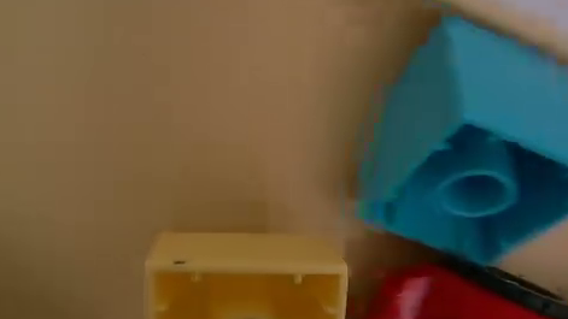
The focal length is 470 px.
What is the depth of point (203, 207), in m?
0.105
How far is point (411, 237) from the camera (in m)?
0.099
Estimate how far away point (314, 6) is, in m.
0.098
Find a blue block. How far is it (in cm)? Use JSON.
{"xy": [479, 160], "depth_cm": 8.5}
